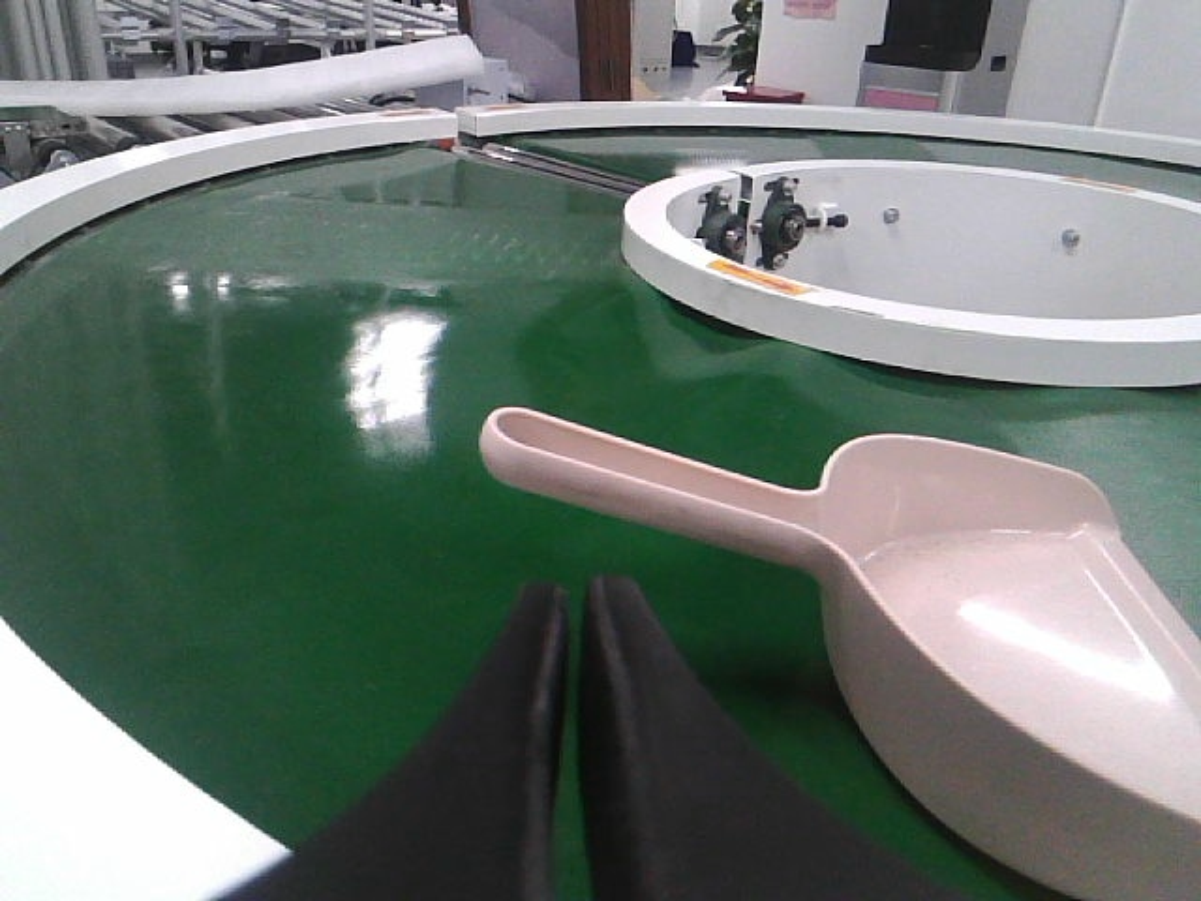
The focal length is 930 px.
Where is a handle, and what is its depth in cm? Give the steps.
Pixel: (545, 455)
Edge pixels: (480, 436), (817, 533)
Apparent size = sqrt((817 - 480)^2 + (533 - 436)^2) = 351 px
True size: about 11.5 cm
Distance = focal length * true size / apparent size = 930 * 11.5 / 351 = 30.5 cm
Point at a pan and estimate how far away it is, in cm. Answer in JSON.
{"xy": [1016, 665], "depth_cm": 35.0}
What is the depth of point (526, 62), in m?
2.071
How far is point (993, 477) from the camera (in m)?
0.416
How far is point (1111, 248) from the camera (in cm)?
100.6
